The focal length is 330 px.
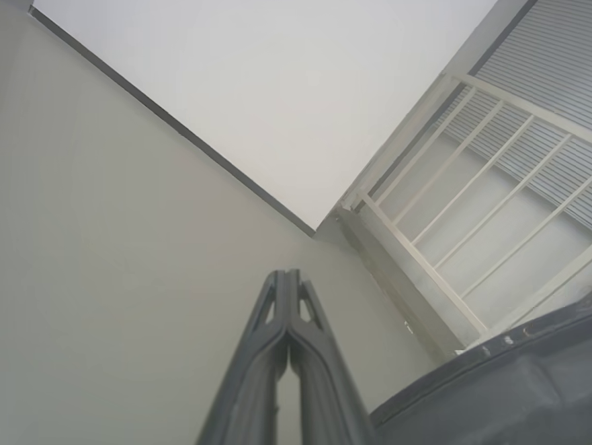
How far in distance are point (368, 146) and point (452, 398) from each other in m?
1.092

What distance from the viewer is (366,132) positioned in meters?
1.168

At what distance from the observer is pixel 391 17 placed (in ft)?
3.350

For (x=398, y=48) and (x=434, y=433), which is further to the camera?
(x=398, y=48)

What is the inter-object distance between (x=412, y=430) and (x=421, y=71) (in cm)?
113.4

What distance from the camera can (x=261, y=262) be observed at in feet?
3.390

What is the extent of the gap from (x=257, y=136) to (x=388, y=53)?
1.749ft

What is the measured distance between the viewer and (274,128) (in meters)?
1.212

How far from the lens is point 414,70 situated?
1.067 m

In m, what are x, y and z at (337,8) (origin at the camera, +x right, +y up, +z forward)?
(0.135, 0.694, 1.045)

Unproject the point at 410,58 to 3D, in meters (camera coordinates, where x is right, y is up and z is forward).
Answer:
(0.374, 0.534, 1.054)

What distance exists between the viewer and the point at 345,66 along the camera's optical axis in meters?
1.095

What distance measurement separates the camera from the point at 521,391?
163 mm

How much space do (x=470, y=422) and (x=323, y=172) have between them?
1117mm

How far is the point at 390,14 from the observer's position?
1.018m

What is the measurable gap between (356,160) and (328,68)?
0.333 metres

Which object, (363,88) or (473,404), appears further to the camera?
(363,88)

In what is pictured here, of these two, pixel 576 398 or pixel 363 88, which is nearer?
pixel 576 398

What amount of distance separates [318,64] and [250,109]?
290 millimetres

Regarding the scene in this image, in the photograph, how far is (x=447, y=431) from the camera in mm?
170

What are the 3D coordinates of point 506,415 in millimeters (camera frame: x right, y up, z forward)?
(105, -97, 162)
